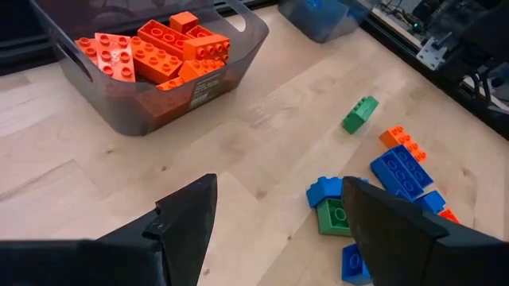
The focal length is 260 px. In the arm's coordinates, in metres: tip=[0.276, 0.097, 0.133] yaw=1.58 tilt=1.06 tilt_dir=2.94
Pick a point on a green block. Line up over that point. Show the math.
Green block: at (332, 222)
Where the gripper would land: (209, 267)
Error right in the picture ~ 0.119 m
Error up in the picture ~ 0.049 m
Picture right, in the arm's axes = (cos(yaw), sin(yaw)) = (cos(1.58), sin(1.58)) = (-0.009, 1.000)
Picture up, in the arm's axes = (-sin(yaw), cos(yaw)) = (-1.000, -0.009)
Move = error right * picture right + error up * picture up = 0.119 * (-0.009, 1.000) + 0.049 * (-1.000, -0.009) = (-0.050, 0.119) m
New position = tip + move = (0.276, 0.097) + (-0.050, 0.119) = (0.226, 0.216) m
Distance to move = sqrt((-0.050)**2 + 0.119**2) = 0.129 m
Lined up already (within 0.02 m)? 0.129 >= 0.02, so no
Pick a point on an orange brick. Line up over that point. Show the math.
Orange brick: at (115, 64)
Where the gripper would land: (209, 267)
Error right in the picture ~ -0.125 m
Error up in the picture ~ 0.175 m
Picture right, in the arm's axes = (cos(yaw), sin(yaw)) = (cos(1.58), sin(1.58)) = (-0.009, 1.000)
Picture up, in the arm's axes = (-sin(yaw), cos(yaw)) = (-1.000, -0.009)
Move = error right * picture right + error up * picture up = -0.125 * (-0.009, 1.000) + 0.175 * (-1.000, -0.009) = (-0.174, -0.127) m
New position = tip + move = (0.276, 0.097) + (-0.174, -0.127) = (0.102, -0.030) m
Distance to move = sqrt((-0.174)**2 + (-0.127)**2) = 0.215 m
Lined up already (within 0.02 m)? 0.215 >= 0.02, so no
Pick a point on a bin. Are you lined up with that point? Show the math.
Bin: at (71, 19)
Where the gripper would land: (209, 267)
Error right in the picture ~ -0.174 m
Error up in the picture ~ 0.203 m
Picture right, in the arm's axes = (cos(yaw), sin(yaw)) = (cos(1.58), sin(1.58)) = (-0.009, 1.000)
Picture up, in the arm's axes = (-sin(yaw), cos(yaw)) = (-1.000, -0.009)
Move = error right * picture right + error up * picture up = -0.174 * (-0.009, 1.000) + 0.203 * (-1.000, -0.009) = (-0.201, -0.176) m
New position = tip + move = (0.276, 0.097) + (-0.201, -0.176) = (0.075, -0.079) m
Distance to move = sqrt((-0.201)**2 + (-0.176)**2) = 0.267 m
Lined up (within 0.02 m)? 0.267 >= 0.02, so no
